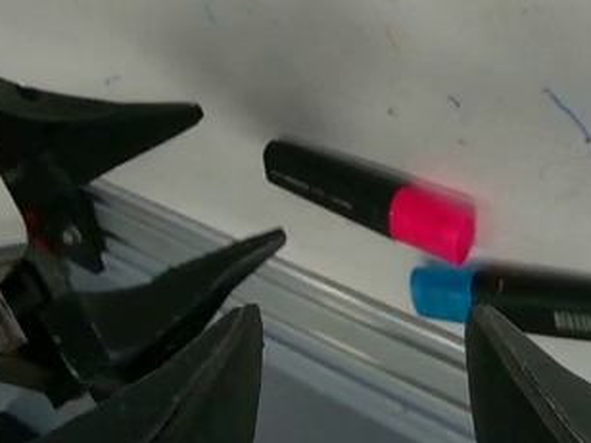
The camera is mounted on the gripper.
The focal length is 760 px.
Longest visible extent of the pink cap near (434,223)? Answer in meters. around 0.036 m
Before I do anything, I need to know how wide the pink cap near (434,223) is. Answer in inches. 0.9 in wide.
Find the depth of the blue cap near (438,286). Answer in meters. 0.323 m.
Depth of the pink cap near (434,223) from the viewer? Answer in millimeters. Roughly 305 mm from the viewpoint.
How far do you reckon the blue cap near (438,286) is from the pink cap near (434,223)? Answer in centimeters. Roughly 3.5 cm in a straight line.
